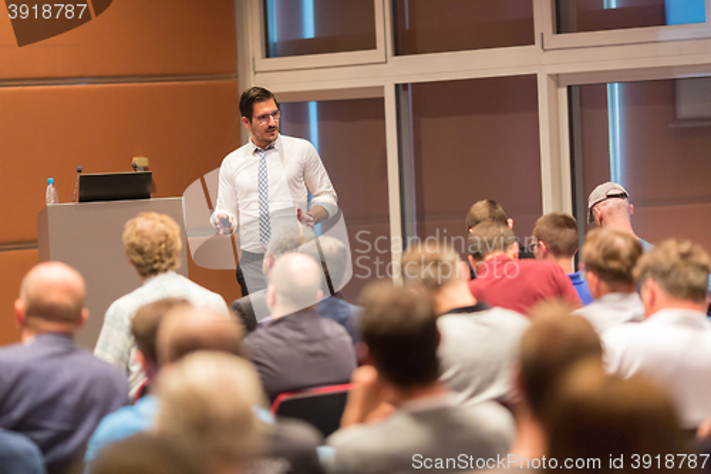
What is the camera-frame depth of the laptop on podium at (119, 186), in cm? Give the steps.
Edge pixels: (78, 189), (151, 185)
Physical span across the line of sight ~ 31.8 cm
Apparent span = sqrt((151 - 78)**2 + (189 - 185)**2) = 73 px
Focal length ~ 2590 px
Distance from the camera = focal length * physical span / apparent span = 2590 * 31.8 / 73 = 1128.2 cm
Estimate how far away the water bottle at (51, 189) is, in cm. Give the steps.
Edge pixels: (51, 177), (51, 204)
Physical span across the line of sight ~ 12.5 cm
Apparent span = 204 - 177 = 27 px
Distance from the camera = focal length * physical span / apparent span = 2590 * 12.5 / 27 = 1199.1 cm
